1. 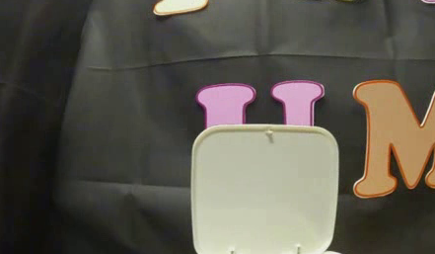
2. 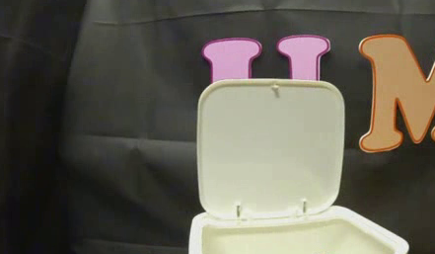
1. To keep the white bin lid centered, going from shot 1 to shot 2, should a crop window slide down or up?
up
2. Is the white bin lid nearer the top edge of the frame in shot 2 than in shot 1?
yes
